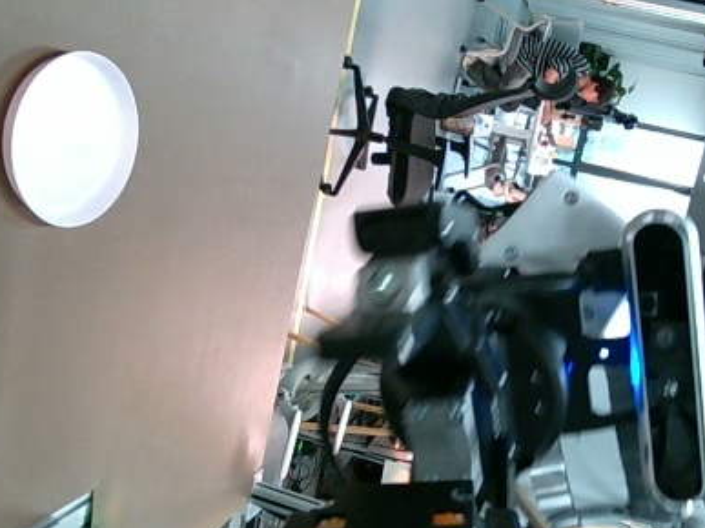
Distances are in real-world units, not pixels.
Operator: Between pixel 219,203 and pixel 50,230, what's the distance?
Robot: Close to 33.3 centimetres.
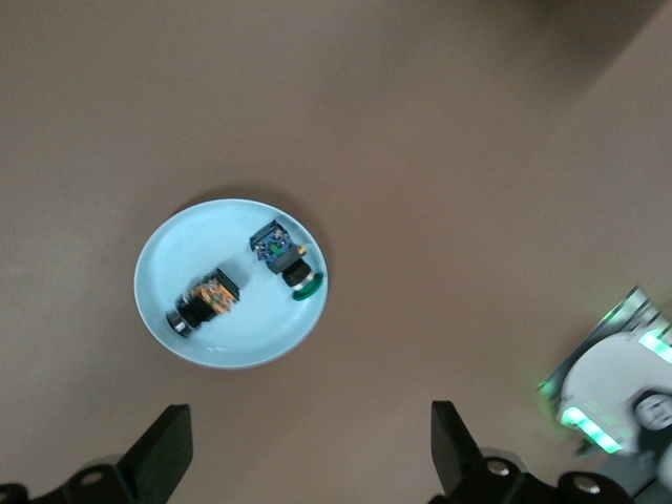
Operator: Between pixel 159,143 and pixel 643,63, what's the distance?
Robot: Close to 50.1 centimetres.
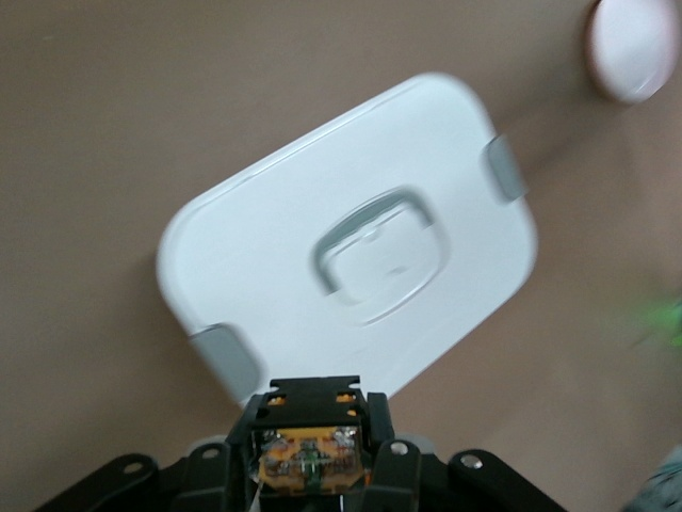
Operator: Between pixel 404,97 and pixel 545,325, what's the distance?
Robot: Close to 43.6 centimetres.
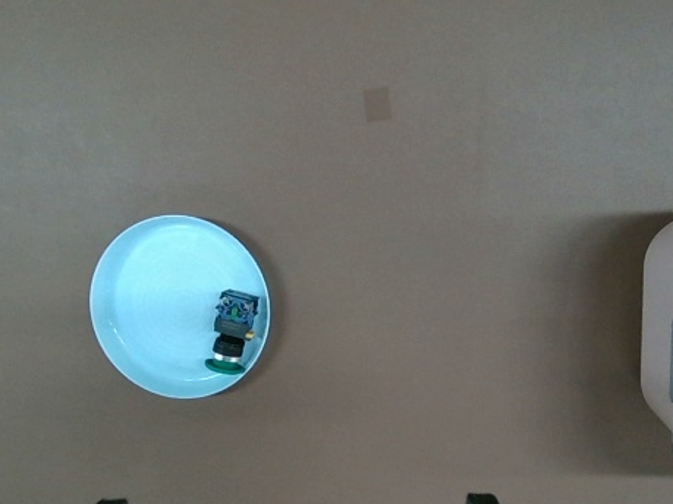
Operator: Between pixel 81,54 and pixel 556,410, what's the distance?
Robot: Close to 58.0 centimetres.
